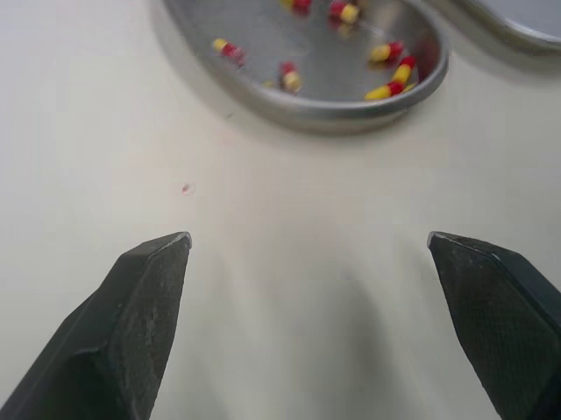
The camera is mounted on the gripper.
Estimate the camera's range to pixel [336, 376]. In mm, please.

Depth: 115 millimeters.

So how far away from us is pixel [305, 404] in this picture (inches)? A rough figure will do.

It's roughly 4 inches from the lens.

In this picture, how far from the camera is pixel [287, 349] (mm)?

Roughly 118 millimeters from the viewpoint.

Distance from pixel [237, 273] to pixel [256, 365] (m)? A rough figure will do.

Roughly 0.03 meters in a straight line.

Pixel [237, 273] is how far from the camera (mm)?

Depth: 127 millimeters.

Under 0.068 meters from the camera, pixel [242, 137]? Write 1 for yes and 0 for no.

0

